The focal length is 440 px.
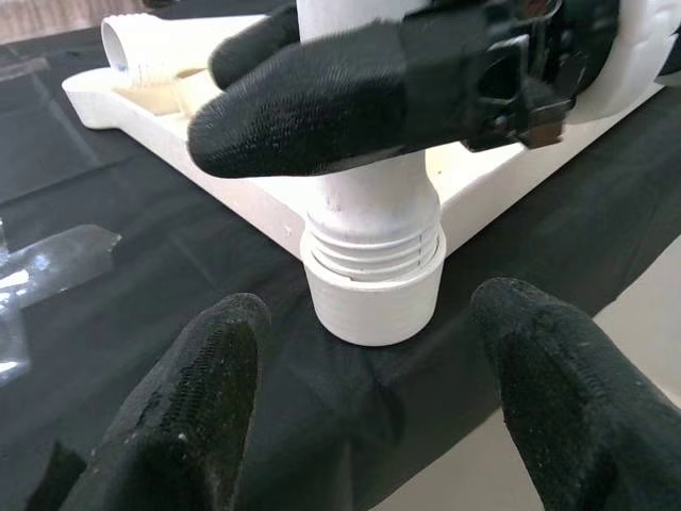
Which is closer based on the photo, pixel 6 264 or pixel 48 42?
pixel 6 264

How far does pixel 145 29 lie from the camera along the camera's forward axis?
331mm

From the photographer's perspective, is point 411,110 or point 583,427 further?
point 411,110

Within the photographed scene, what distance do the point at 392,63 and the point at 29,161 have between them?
40.2cm

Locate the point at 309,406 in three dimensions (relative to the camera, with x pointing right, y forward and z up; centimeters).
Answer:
(-1.5, 18.1, -6.1)

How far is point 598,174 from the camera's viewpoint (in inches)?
11.62

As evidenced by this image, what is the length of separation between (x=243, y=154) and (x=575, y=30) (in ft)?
0.266

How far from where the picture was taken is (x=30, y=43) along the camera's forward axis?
2.232 feet

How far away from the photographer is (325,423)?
0.575 feet

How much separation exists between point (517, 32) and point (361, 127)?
3.7 centimetres

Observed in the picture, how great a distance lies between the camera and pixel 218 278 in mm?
241

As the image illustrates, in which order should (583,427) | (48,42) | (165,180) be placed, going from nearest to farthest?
1. (583,427)
2. (165,180)
3. (48,42)

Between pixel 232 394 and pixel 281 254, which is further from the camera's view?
pixel 281 254

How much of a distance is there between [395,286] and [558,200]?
0.544 feet

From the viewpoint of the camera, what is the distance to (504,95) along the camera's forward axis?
92 mm

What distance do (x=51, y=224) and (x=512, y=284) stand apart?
0.306 meters

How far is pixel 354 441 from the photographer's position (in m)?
0.176

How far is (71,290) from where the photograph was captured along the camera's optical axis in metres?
0.238

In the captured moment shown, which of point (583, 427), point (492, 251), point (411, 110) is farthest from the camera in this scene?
point (492, 251)

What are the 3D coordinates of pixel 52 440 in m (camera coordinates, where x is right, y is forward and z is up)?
(-0.118, 0.173, -0.072)

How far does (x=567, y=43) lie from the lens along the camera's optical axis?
101mm

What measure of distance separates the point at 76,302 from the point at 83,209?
99 millimetres

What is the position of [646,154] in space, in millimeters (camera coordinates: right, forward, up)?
(215, 310, 76)
